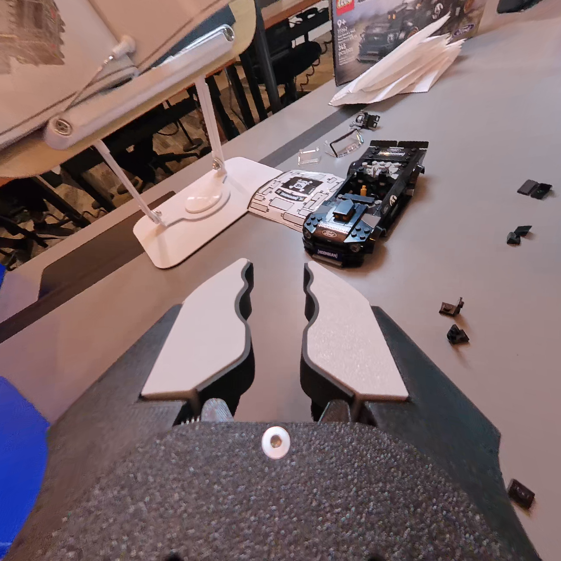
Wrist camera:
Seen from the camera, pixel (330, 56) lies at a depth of 295.9 cm.
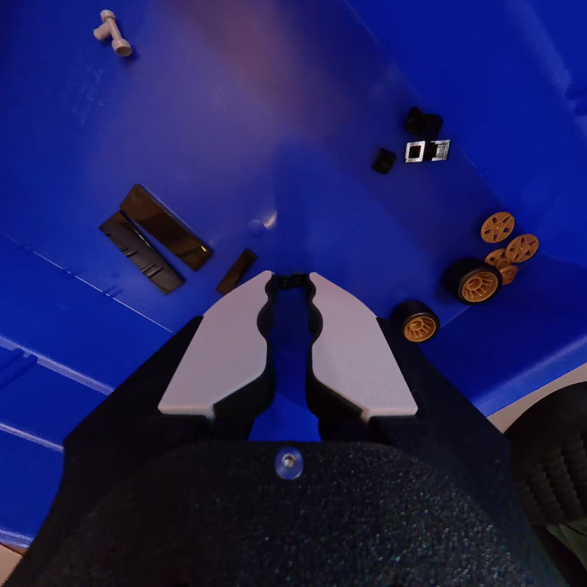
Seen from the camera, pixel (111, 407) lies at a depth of 6.2 cm.
